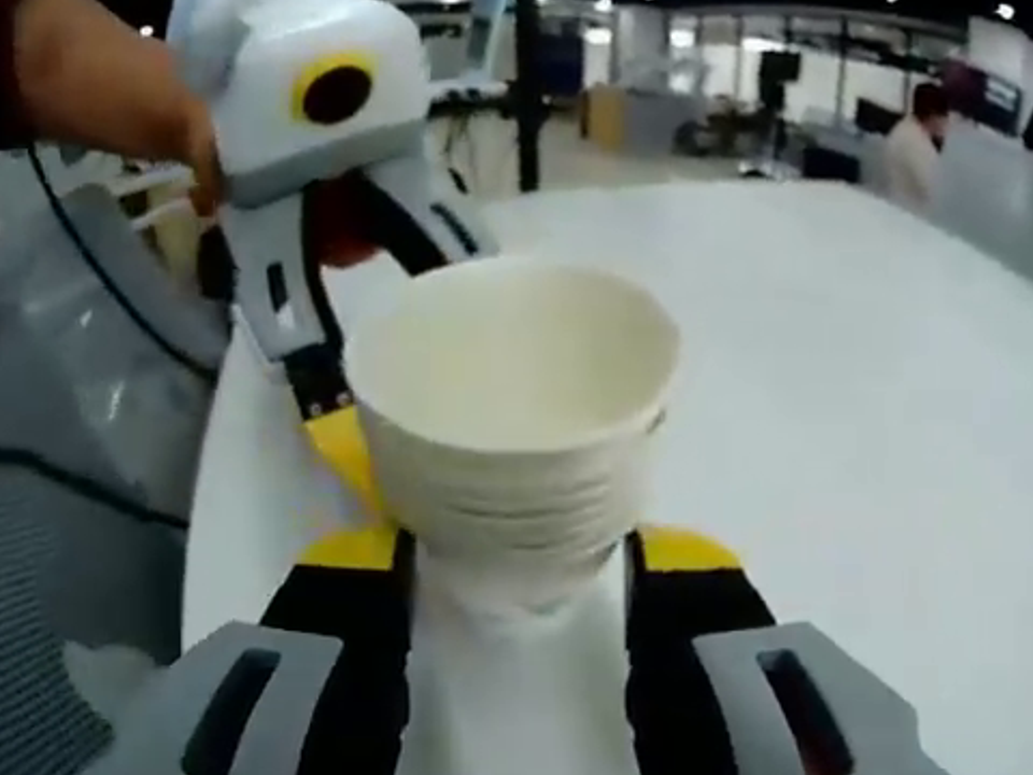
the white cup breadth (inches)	2.1
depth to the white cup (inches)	3.0
